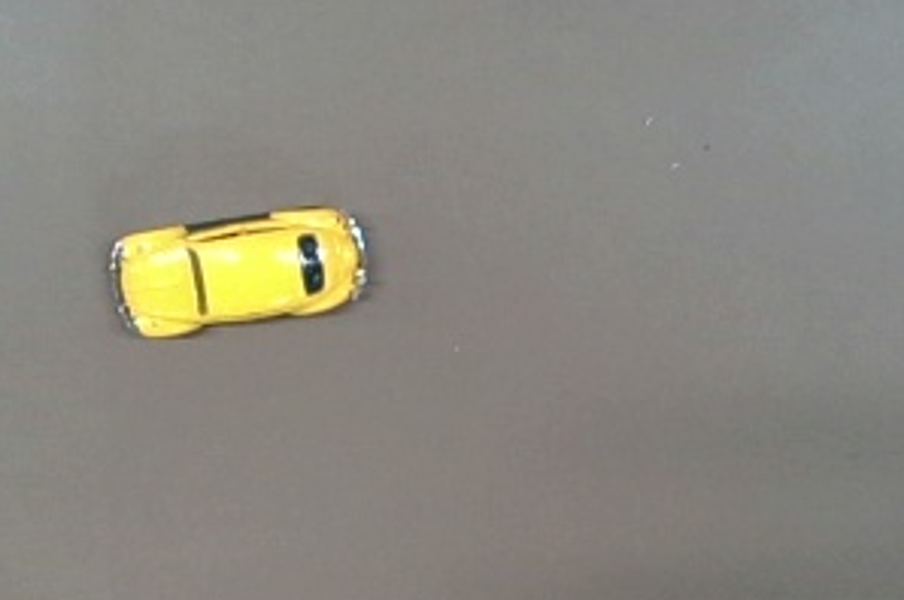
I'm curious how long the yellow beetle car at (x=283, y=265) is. 11.3 centimeters end to end.
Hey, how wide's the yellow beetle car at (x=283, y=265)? Close to 4.4 centimeters.
